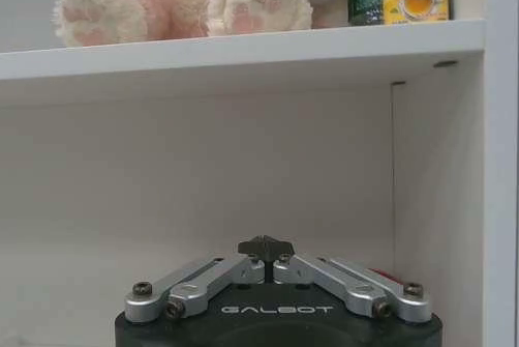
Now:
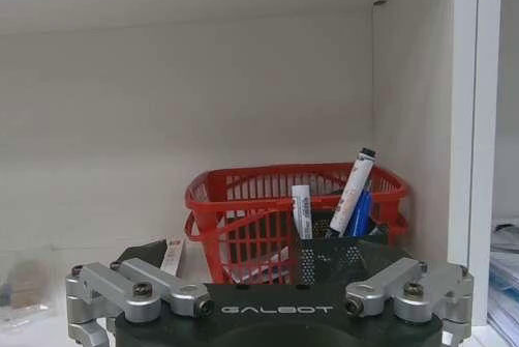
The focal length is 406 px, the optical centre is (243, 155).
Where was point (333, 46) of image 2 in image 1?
[344, 128]
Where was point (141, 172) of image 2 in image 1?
[120, 263]
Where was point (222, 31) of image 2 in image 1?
[214, 108]
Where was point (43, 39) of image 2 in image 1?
[23, 113]
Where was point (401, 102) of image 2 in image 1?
[422, 213]
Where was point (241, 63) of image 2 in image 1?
[235, 145]
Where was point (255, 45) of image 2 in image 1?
[252, 124]
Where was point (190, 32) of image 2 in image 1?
[179, 109]
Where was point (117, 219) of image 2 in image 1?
[92, 314]
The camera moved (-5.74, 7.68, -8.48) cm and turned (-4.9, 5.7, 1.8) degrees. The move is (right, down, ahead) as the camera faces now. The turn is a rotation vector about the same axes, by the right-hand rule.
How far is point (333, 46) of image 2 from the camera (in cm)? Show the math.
Same point in image 1: (344, 128)
Lens distortion: small
Without the rotation = (344, 128) rotated by (4.9, -5.7, -1.8) degrees = (301, 91)
Shift in y = 91 - 46 = 45 px
Pixels from centre = 91 - 155 = -64 px
Depth = (focal length * move down - pixels from centre * move ahead) / shift = (406 * 7.68 - (-64) * (-8.48)) / 45 = (3118.08 - 542.72) / 45 = 2575.36 / 45 = 57.2 cm
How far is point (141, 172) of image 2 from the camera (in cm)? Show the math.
Same point in image 1: (120, 263)
Lens distortion: small
Without the rotation = (120, 263) rotated by (4.9, -5.7, -1.8) degrees = (80, 234)
Shift in y = 234 - 172 = 62 px
Pixels from centre = 234 - 155 = 79 px
Depth = (focal length * move down - pixels from centre * move ahead) / shift = (406 * 7.68 - 79 * (-8.48)) / 62 = (3118.08 - (-669.92)) / 62 = 3788 / 62 = 61.1 cm
